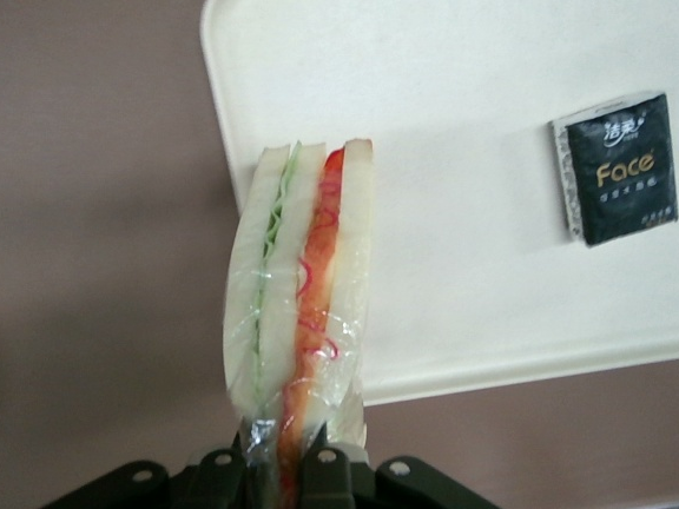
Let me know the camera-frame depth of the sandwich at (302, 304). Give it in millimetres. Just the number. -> 138
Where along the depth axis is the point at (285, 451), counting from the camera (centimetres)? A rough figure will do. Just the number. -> 13
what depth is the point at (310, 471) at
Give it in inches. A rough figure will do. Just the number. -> 4
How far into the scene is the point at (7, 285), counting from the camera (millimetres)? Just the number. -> 290
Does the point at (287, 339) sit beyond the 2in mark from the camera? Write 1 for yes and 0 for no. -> 1
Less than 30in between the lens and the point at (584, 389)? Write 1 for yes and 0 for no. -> 1
